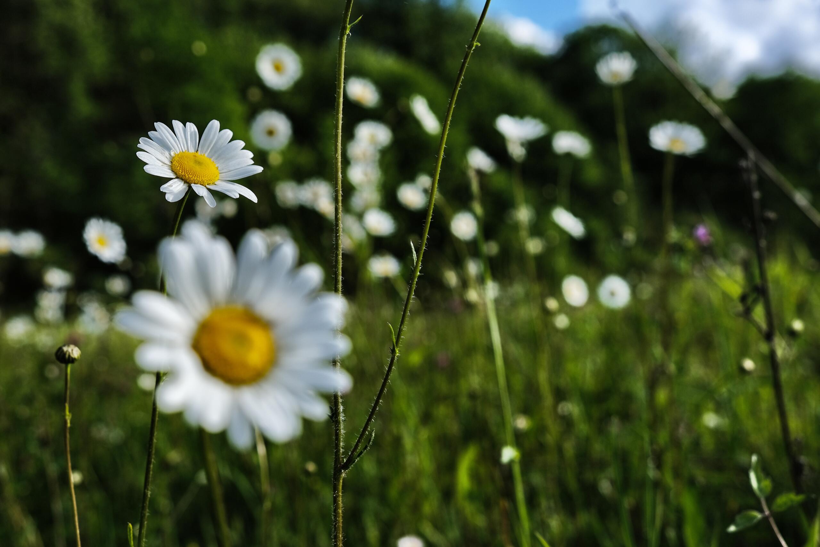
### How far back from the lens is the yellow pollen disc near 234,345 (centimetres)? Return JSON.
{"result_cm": 16.6}

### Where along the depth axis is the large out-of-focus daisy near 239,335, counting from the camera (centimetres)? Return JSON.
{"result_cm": 16.9}

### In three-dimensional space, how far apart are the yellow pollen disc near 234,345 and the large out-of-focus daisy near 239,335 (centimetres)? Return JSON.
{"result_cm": 0.4}

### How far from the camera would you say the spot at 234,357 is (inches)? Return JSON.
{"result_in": 6.4}

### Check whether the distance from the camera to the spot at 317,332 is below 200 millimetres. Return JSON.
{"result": true}

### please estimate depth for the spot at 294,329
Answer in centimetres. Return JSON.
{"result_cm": 17.0}

